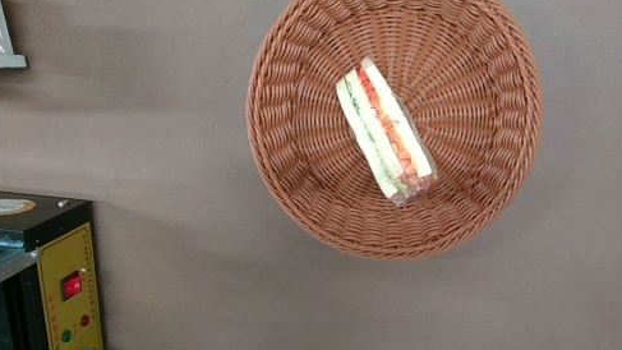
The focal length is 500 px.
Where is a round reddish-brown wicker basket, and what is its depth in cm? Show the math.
Location: (451, 51)
Edges: (247, 109), (540, 109)
Apparent span = 540 - 247 = 293 px
Actual span ≈ 29.0 cm
Distance from the camera = focal length · actual span / apparent span = 500 · 29.0 / 293 = 49.5 cm
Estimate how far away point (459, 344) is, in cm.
63.7
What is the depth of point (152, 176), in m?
0.579
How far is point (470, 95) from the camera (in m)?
0.517
